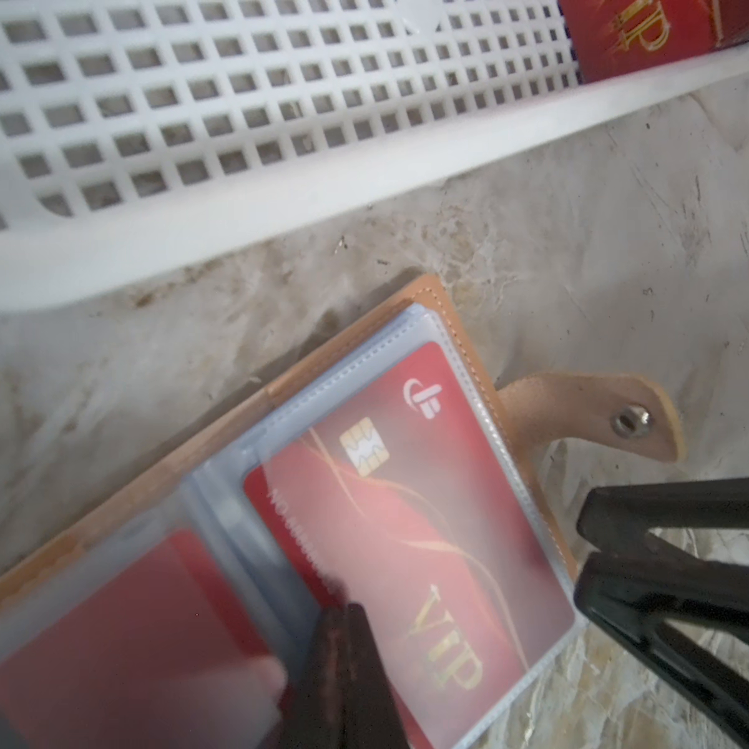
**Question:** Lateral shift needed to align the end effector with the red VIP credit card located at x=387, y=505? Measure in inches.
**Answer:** Approximately 0.4 inches to the right.

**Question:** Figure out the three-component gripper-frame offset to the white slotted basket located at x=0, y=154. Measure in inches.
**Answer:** 2.4 inches to the left, 3.5 inches up and 0.9 inches forward to reach the white slotted basket.

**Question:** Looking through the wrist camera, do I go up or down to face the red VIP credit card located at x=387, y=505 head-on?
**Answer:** Up, toward the red VIP credit card located at x=387, y=505.

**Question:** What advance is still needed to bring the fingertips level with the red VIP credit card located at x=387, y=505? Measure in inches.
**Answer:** About 0.5 inches along the axis.

